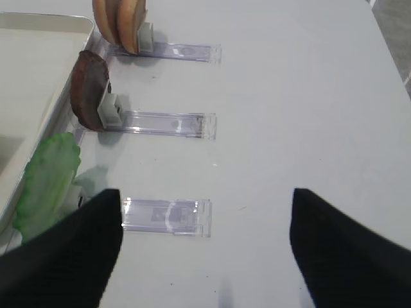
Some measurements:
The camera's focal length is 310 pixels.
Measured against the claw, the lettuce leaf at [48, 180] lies left.
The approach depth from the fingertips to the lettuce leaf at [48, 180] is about 0.129 meters.
